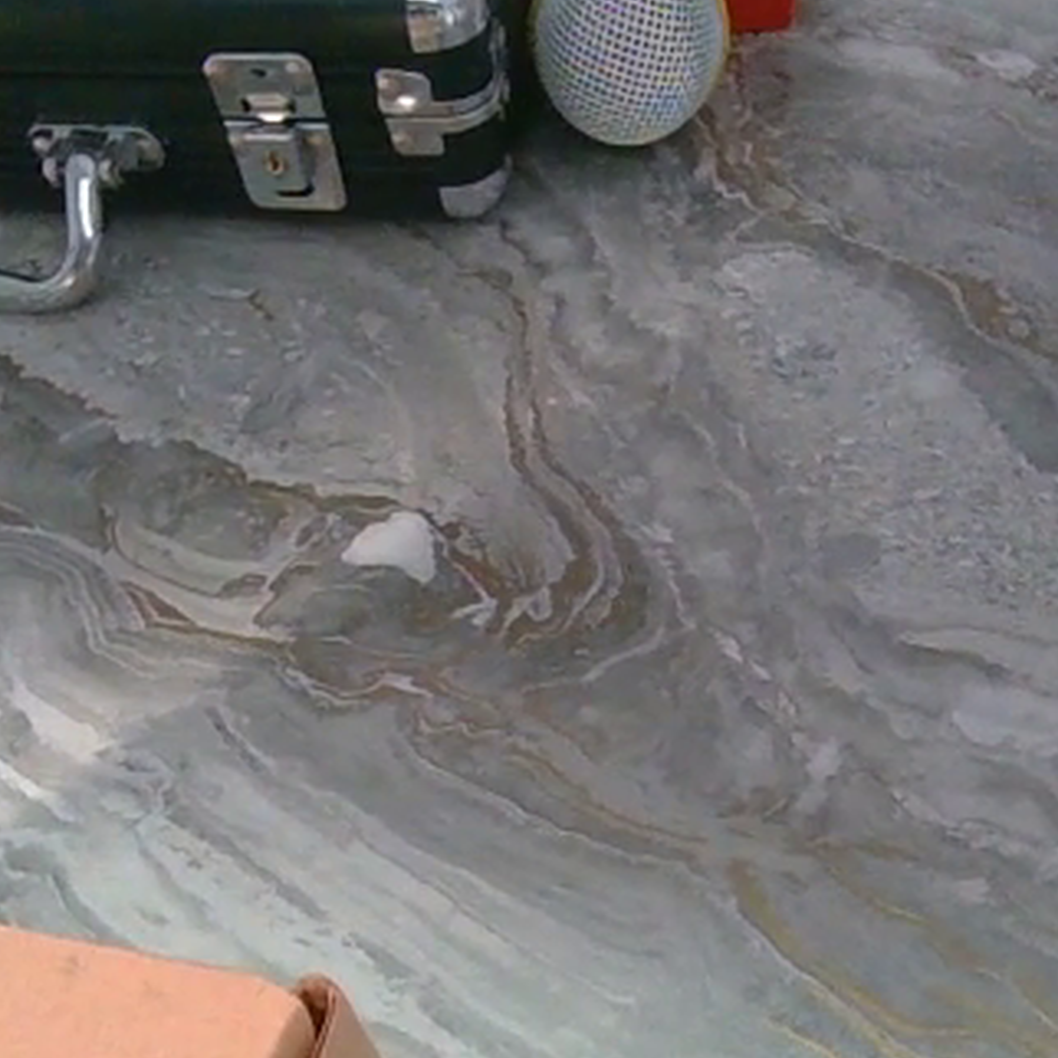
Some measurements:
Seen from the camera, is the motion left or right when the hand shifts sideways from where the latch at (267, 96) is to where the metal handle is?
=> Left.
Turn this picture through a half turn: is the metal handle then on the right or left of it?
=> Right.
